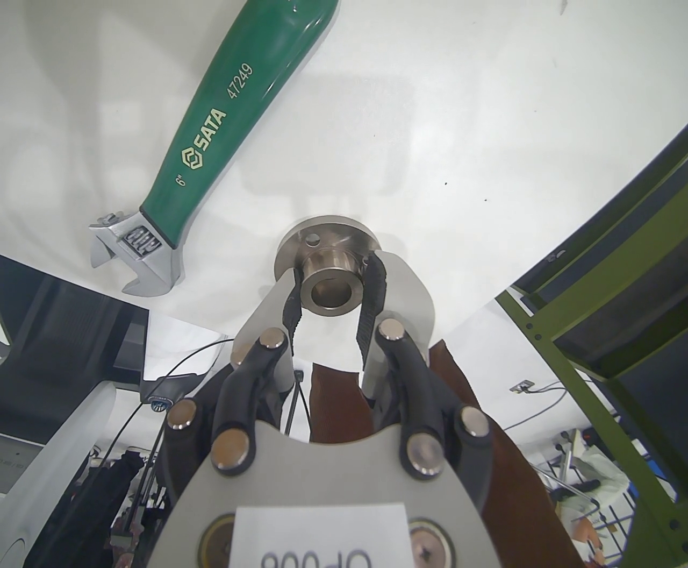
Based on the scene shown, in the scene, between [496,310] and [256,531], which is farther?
[496,310]

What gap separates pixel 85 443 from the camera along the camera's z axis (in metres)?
0.446

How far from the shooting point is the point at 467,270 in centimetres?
14.0

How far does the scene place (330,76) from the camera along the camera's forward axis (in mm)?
84

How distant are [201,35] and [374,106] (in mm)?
60

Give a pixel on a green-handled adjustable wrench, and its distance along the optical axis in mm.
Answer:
[215, 139], 86 mm

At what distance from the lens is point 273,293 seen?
10.7 centimetres

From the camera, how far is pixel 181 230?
0.111 meters

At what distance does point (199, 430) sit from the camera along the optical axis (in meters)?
0.065

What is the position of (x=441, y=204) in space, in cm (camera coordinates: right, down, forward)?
(4.8, -3.1, 11.5)

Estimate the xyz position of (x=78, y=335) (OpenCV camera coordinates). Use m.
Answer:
(-0.516, 0.123, 0.486)

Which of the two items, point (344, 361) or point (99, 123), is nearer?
point (99, 123)

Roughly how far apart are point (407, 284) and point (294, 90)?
0.265 ft

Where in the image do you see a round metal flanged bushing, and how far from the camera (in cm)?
[328,285], 12.0 cm

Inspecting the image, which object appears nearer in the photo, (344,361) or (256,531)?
(256,531)

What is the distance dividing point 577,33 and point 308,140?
104mm

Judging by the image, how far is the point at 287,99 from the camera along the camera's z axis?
0.088 meters

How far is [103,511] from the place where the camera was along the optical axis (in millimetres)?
975

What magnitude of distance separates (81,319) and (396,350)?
26.58 inches
